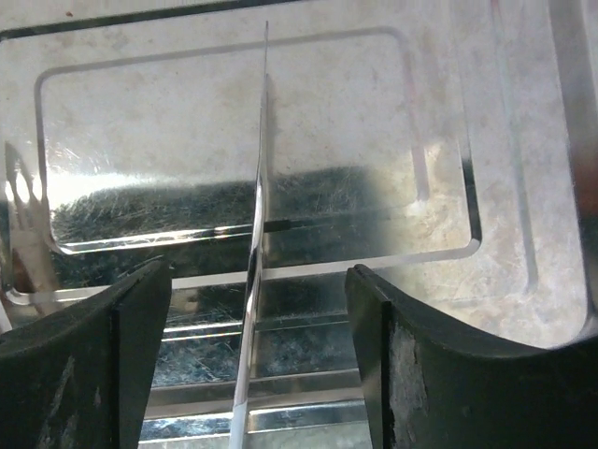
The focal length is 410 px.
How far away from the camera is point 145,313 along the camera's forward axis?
12.1 centimetres

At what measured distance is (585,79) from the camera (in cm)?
19.0

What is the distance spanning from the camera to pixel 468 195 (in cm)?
18.8

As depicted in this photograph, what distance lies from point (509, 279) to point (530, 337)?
2.7 centimetres

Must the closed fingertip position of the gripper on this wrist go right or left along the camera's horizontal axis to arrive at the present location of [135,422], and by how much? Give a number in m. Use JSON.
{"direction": "left", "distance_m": 0.032}

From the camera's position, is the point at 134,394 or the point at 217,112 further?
the point at 217,112

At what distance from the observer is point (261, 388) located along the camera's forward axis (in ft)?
0.594

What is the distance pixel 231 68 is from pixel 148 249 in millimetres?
92

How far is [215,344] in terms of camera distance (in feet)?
0.598

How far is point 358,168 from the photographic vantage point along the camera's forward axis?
0.187 meters

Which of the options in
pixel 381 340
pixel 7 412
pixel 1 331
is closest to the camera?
pixel 7 412

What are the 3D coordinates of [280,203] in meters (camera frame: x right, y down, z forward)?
(-0.009, -0.010, 0.185)

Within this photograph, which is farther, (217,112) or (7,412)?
(217,112)

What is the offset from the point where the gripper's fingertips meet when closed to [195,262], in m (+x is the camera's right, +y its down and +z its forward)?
(-0.032, -0.001, 0.034)

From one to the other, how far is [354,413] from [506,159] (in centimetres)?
13.4

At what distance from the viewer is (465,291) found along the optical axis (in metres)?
0.186

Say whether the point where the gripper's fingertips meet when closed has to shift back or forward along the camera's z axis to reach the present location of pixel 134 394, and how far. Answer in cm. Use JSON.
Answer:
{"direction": "back", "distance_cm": 3.7}

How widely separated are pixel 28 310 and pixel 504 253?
22.0 centimetres

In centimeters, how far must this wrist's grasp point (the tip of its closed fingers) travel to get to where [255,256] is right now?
3.6

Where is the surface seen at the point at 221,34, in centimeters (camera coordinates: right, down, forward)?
(-3.7, -9.0, 18.8)

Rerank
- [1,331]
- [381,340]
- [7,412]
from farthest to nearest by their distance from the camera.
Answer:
[1,331]
[381,340]
[7,412]

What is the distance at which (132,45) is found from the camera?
7.35 inches

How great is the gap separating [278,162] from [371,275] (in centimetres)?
7.9

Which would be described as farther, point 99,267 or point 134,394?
point 99,267

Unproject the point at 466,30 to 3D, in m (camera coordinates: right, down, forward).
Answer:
(0.078, -0.090, 0.192)

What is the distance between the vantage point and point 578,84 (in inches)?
7.51

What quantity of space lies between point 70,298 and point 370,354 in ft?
0.466
